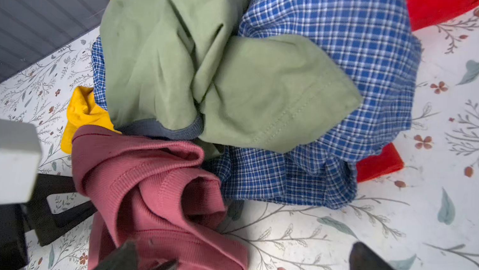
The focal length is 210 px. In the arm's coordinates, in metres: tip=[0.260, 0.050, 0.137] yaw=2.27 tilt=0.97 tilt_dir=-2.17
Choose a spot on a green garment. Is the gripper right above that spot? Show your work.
Green garment: pixel (268, 90)
Going straight down, the gripper lands at: (291, 246)
Gap right in the picture ≈ 0.013 m (measured in the arm's xy plane; from this camera angle, the point appears left of the landing spot)
Gap up in the picture ≈ 0.093 m
Picture right, in the arm's axes = (cos(yaw), sin(yaw)) = (cos(2.27), sin(2.27)) = (-0.644, 0.765)
Picture up, in the arm's axes = (-sin(yaw), cos(yaw)) = (-0.765, -0.644)
Move = gap right · picture right + gap up · picture up = 0.013 · (-0.644, 0.765) + 0.093 · (-0.765, -0.644) = (-0.080, -0.050) m
New position = tip + move = (0.260, 0.050) + (-0.080, -0.050) = (0.180, 0.000) m
Distance to move = √((-0.080)² + (-0.050)²) = 0.094 m
Lined up (within 0.02 m)? 0.094 ≥ 0.02, so no
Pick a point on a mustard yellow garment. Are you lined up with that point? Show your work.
Mustard yellow garment: pixel (85, 113)
Going straight down, the gripper lands at: (291, 246)
Gap right in the picture ≈ -0.324 m
Gap up in the picture ≈ 0.191 m
Picture right, in the arm's axes = (cos(yaw), sin(yaw)) = (cos(2.27), sin(2.27)) = (-0.644, 0.765)
Picture up, in the arm's axes = (-sin(yaw), cos(yaw)) = (-0.765, -0.644)
Move = gap right · picture right + gap up · picture up = -0.324 · (-0.644, 0.765) + 0.191 · (-0.765, -0.644) = (0.063, -0.371) m
New position = tip + move = (0.260, 0.050) + (0.063, -0.371) = (0.323, -0.321) m
Distance to move = √(0.063² + (-0.371)²) = 0.376 m
Lined up (within 0.02 m)? 0.376 ≥ 0.02, so no
